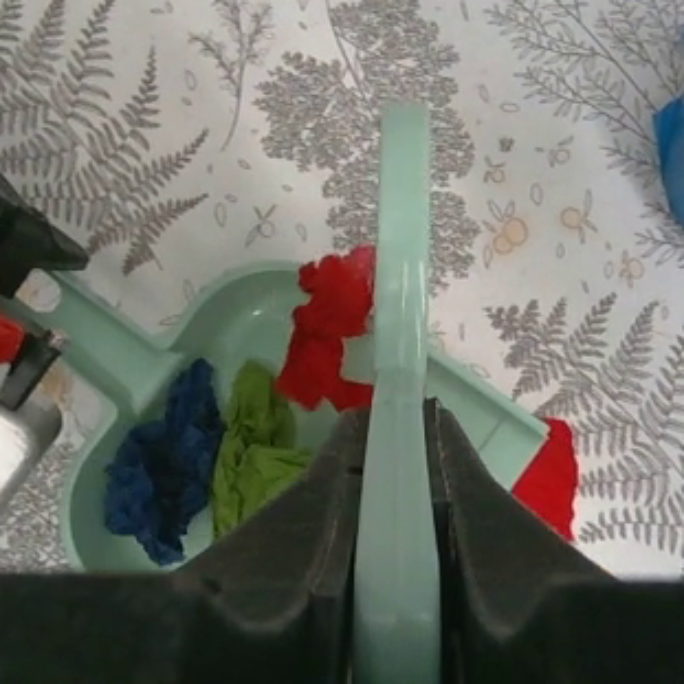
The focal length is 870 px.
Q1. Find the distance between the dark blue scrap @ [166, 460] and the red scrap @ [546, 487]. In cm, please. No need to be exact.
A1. 14 centimetres or so.

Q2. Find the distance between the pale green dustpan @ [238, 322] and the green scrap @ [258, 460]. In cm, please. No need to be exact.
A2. 6 centimetres or so.

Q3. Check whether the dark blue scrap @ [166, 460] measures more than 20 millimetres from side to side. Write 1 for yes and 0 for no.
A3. 1

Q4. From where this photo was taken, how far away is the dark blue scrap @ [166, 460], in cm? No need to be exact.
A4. It's about 31 centimetres away.

